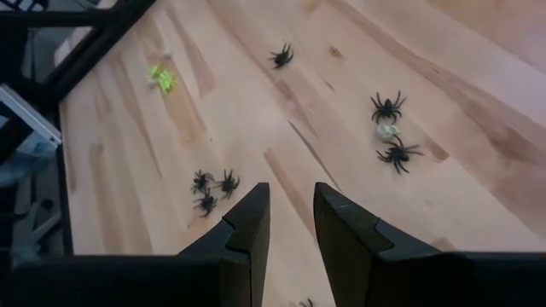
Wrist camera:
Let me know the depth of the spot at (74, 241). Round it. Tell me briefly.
Around 40 centimetres.
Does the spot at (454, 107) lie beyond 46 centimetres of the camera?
no
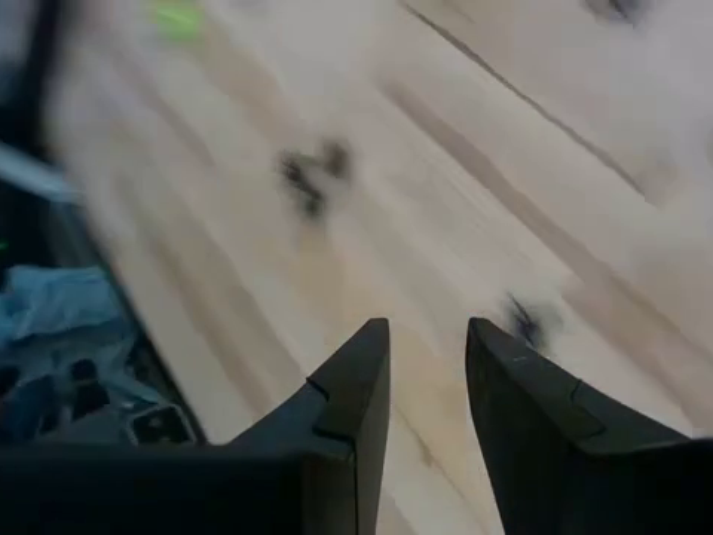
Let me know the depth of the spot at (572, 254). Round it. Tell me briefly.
Around 21 centimetres.
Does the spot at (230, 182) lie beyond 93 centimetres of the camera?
no
